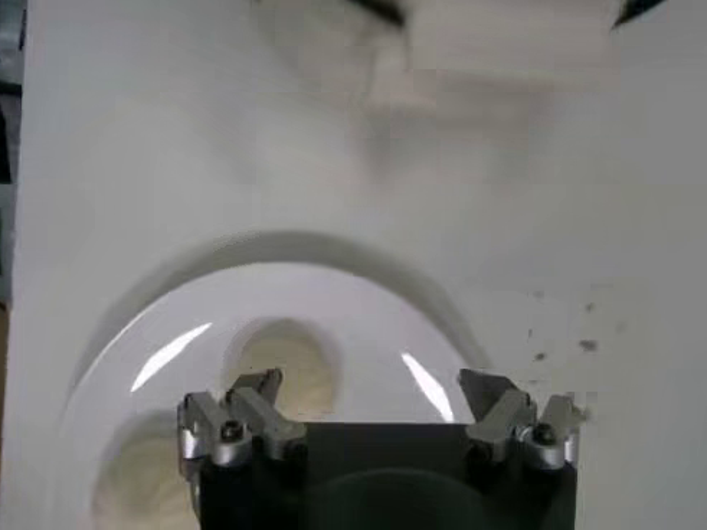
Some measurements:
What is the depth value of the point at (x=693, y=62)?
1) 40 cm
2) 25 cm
1
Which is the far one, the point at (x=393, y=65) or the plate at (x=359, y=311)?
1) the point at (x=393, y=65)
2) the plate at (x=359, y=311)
2
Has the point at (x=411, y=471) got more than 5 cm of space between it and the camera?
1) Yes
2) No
1
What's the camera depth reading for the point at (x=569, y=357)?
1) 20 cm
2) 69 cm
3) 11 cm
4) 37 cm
4
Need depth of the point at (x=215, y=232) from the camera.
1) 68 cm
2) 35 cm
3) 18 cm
2
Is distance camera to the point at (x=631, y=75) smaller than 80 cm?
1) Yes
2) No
1
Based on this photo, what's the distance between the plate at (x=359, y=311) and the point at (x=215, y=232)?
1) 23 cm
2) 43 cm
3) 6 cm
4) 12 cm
4
